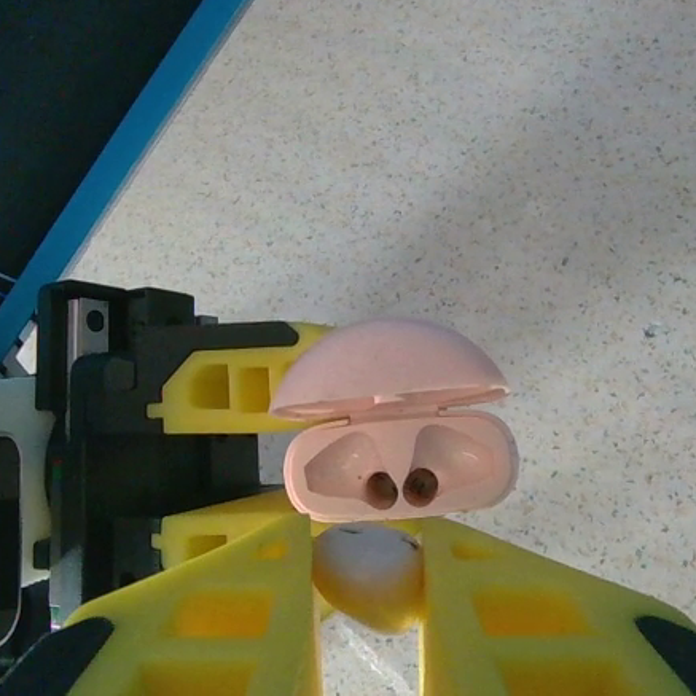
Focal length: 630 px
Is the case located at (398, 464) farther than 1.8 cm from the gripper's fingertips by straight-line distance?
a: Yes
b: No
a
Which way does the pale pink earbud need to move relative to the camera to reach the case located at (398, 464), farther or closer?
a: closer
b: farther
b
